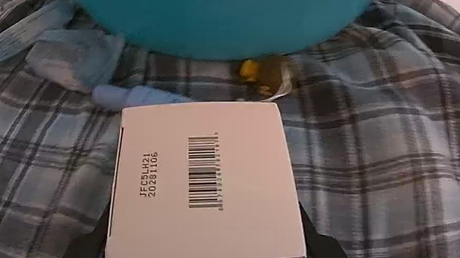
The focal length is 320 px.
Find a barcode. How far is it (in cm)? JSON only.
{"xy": [203, 148], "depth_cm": 10.4}
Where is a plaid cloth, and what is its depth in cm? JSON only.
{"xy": [436, 157], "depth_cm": 15.7}
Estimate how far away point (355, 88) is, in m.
0.189
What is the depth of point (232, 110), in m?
0.114
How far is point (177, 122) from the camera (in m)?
0.111
